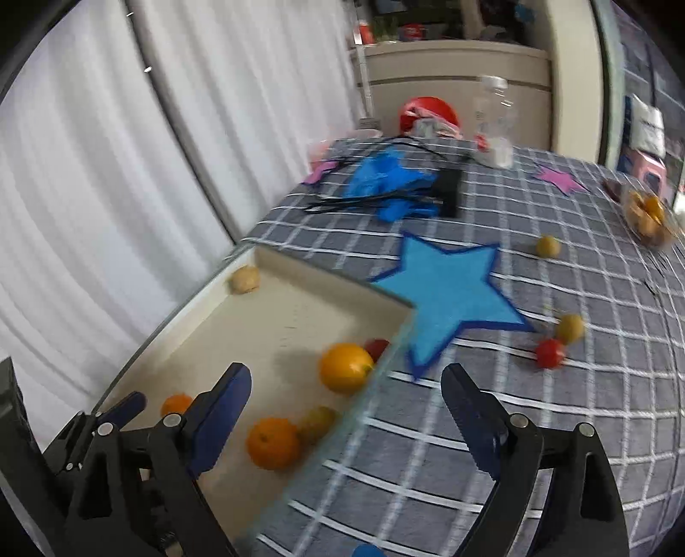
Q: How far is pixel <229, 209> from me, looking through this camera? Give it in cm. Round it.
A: ~67 centimetres
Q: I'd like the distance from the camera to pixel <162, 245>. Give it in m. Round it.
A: ~0.52 metres
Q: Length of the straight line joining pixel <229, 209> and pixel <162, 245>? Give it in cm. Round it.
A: ~22 centimetres
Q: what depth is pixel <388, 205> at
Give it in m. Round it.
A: ~0.30 metres
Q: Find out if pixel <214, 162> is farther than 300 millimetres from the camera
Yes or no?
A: yes
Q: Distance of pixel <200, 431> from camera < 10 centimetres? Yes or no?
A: yes
